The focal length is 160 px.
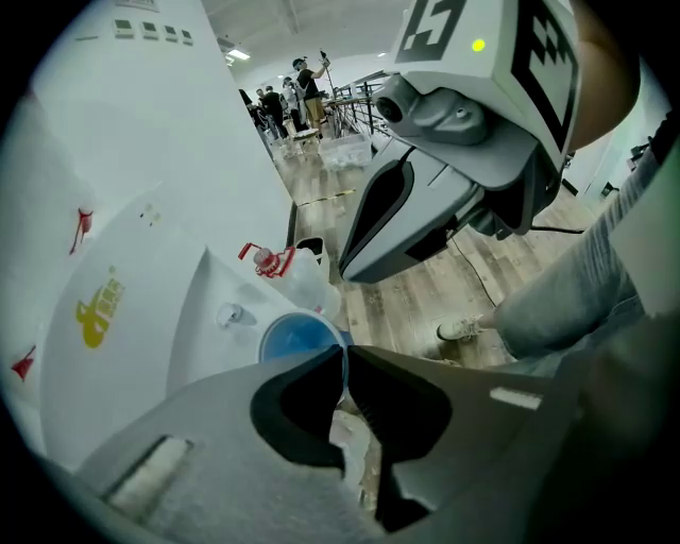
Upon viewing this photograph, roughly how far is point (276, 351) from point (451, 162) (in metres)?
0.174

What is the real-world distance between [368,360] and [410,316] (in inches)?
30.50

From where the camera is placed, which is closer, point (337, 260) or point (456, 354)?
point (456, 354)

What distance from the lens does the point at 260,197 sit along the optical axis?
0.843 m

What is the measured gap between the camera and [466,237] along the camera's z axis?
36.69 inches

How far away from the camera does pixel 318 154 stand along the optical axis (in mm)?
2382

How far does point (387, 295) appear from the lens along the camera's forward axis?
854 mm

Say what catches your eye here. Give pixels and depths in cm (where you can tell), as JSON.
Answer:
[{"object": "white water dispenser", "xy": [159, 298]}, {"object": "cup", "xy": [300, 338], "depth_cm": 13.6}]

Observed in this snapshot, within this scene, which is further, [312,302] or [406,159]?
[312,302]

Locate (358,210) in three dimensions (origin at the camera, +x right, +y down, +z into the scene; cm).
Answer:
(1.1, -4.3, 11.4)

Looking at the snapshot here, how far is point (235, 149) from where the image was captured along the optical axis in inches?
24.38

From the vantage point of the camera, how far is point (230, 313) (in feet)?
0.554

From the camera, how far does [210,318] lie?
17.6 centimetres

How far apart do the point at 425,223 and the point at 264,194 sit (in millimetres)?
1074

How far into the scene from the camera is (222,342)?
0.184 metres

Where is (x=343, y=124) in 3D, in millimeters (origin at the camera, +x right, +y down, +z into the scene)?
(8, -3640, 3227)

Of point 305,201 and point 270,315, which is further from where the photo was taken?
point 305,201

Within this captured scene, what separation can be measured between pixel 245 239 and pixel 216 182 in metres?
0.271
